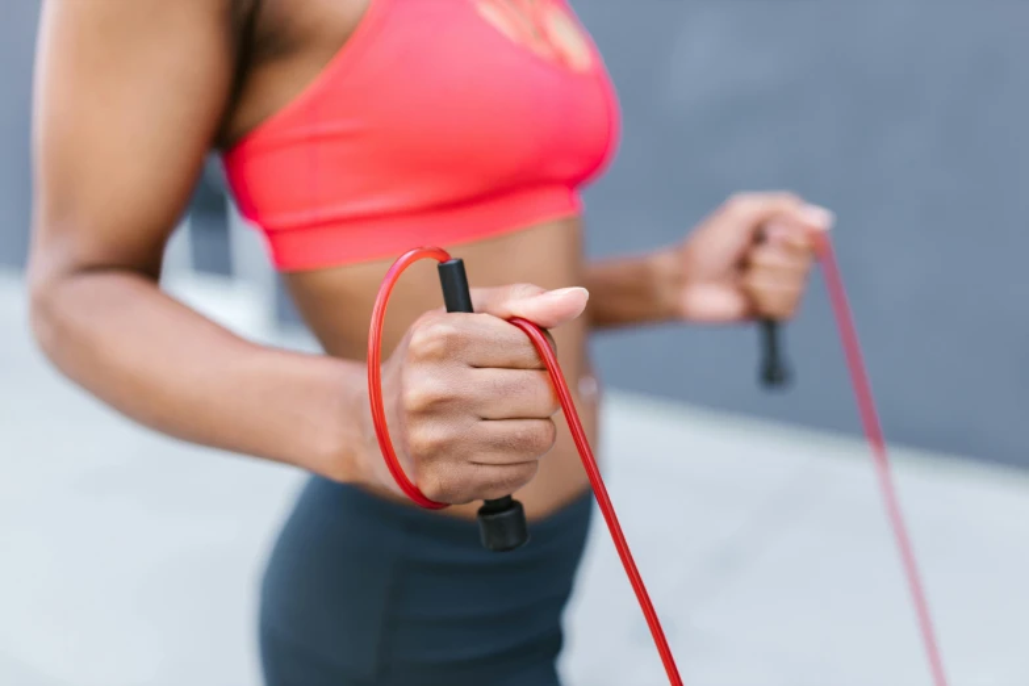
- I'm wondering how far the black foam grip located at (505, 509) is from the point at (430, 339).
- about 9.4 centimetres
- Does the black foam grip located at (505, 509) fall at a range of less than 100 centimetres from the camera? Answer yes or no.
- yes
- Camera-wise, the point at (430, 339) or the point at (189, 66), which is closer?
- the point at (430, 339)
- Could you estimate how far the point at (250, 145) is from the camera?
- about 77.9 centimetres
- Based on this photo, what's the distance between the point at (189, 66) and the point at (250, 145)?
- about 7.4 centimetres
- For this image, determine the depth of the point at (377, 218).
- about 78.0 centimetres
